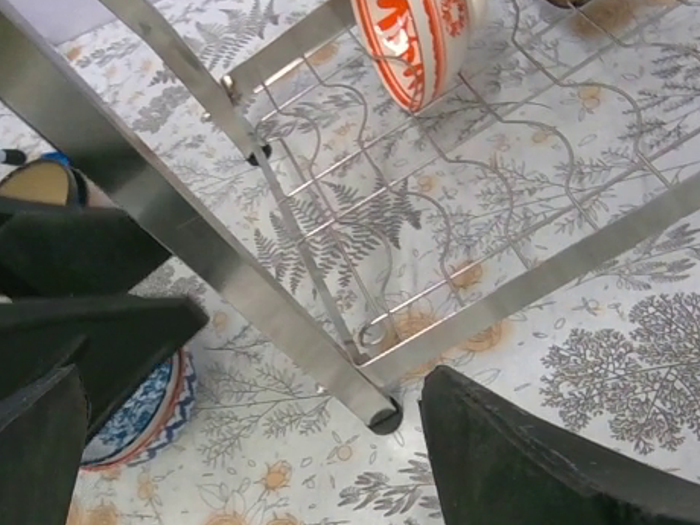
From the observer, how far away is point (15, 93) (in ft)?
0.56

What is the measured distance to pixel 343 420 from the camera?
40.6 cm

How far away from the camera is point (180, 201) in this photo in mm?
219

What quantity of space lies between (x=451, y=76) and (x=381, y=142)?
0.09 m

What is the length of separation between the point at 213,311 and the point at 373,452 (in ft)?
0.57

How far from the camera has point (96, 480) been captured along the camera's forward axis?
1.507ft

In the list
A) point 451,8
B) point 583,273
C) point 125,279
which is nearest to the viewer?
point 125,279

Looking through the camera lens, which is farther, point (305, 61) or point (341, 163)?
point (305, 61)

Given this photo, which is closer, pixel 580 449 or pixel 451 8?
pixel 580 449

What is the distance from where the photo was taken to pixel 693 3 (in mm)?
458

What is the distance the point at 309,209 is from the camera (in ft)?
1.66

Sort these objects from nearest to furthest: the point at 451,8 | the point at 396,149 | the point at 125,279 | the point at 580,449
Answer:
the point at 580,449
the point at 125,279
the point at 451,8
the point at 396,149

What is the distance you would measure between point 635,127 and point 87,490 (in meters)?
0.44

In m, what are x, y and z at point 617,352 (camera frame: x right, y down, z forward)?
(0.138, 0.048, 0.366)

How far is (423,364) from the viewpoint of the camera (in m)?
0.40

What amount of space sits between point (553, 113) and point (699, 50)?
0.286ft

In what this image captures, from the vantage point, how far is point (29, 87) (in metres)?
0.17

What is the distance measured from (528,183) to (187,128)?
1.084ft

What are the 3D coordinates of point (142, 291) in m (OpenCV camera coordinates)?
(-0.176, 0.024, 0.537)

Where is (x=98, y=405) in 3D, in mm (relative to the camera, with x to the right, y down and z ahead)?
(-78, 44, 194)

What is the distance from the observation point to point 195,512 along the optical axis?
41.4cm

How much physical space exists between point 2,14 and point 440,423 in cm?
14.3

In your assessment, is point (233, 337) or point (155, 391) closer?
point (155, 391)
